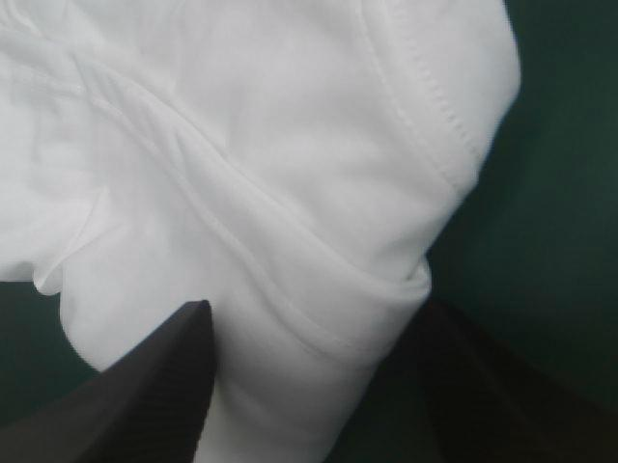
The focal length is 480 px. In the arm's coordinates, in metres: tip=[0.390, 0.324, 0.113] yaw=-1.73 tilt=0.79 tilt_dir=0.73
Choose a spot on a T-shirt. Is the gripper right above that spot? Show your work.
T-shirt: pixel (291, 174)
Going straight down, the gripper lands at: (313, 334)
Gap right in the picture: about 0.003 m
Gap up in the picture: about 0.039 m
Picture right, in the arm's axes = (cos(yaw), sin(yaw)) = (cos(-1.73), sin(-1.73)) = (-0.159, -0.987)
Picture up, in the arm's axes = (-sin(yaw), cos(yaw)) = (0.987, -0.159)
Move = gap right * picture right + gap up * picture up = 0.003 * (-0.159, -0.987) + 0.039 * (0.987, -0.159) = (0.038, -0.009) m
Goal = tip + move = (0.390, 0.324) + (0.038, -0.009) = (0.428, 0.315) m
Length of the move = sqrt(0.038^2 + (-0.009)^2) = 0.039 m
Lined up (within 0.02 m)? 0.039 >= 0.02, so no
